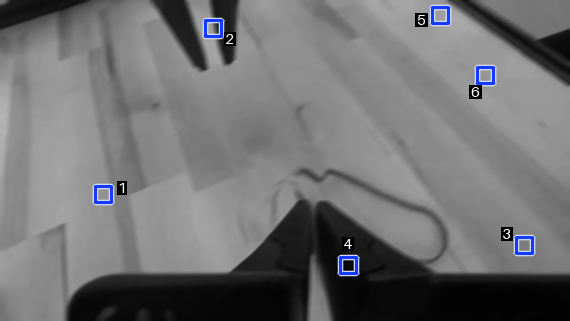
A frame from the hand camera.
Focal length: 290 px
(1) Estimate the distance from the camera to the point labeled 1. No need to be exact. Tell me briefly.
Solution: Looks like 200 millimeters.
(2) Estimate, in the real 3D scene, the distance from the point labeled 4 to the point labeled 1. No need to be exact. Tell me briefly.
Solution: 196 millimeters
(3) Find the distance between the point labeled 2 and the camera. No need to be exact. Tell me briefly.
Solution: About 284 millimeters from the camera.
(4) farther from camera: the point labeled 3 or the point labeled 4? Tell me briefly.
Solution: Probably the point labeled 3.
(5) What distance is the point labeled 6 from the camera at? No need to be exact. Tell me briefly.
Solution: Estimated at 221 millimeters.
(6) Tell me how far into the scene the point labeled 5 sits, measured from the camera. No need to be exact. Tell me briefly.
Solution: Roughly 261 millimeters from the viewpoint.
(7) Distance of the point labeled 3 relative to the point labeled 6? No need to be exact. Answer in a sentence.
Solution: That's roughly 131 millimeters.
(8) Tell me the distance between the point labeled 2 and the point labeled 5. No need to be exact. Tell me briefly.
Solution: Close to 215 millimeters.
